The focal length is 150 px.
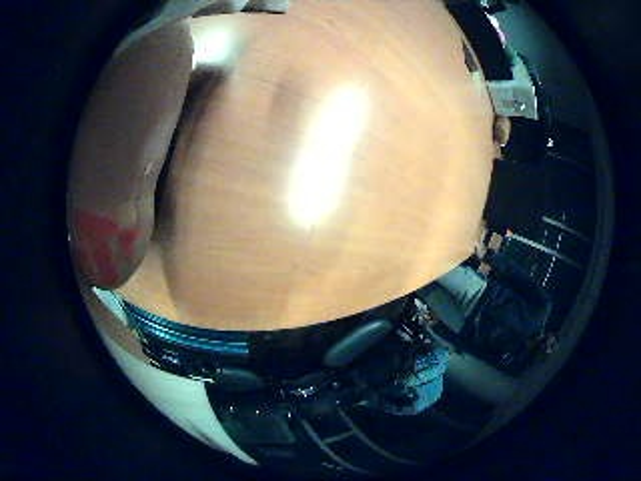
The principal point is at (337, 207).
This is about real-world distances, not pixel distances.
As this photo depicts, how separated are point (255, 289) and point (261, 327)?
0.062 m

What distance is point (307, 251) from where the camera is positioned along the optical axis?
126 mm

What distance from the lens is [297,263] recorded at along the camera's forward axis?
12.4 centimetres

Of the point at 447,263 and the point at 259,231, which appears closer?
the point at 259,231

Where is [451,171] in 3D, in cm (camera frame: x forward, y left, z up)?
(22.2, -19.6, 6.0)

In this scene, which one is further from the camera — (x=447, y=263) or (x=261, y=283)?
(x=447, y=263)

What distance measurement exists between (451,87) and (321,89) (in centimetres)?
25.8

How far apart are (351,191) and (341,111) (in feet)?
0.221

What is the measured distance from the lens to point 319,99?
0.096 m

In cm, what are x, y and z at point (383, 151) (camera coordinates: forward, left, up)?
(13.7, -4.2, 5.2)

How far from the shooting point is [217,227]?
3.37 inches

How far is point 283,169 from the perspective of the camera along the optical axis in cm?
9.9

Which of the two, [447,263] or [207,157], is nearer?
[207,157]

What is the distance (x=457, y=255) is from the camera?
1.295 feet

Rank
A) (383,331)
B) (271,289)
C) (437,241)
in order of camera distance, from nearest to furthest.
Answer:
(271,289), (437,241), (383,331)

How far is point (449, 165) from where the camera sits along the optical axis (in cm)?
21.4

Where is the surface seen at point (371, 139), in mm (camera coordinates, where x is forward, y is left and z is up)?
(127, -28, 60)

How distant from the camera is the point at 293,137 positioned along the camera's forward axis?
96 mm

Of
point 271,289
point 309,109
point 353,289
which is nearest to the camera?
point 309,109

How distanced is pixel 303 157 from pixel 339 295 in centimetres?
15.7

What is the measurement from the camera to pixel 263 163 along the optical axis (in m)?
0.092

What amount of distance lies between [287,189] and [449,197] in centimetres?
27.8

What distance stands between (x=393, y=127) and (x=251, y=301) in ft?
0.713
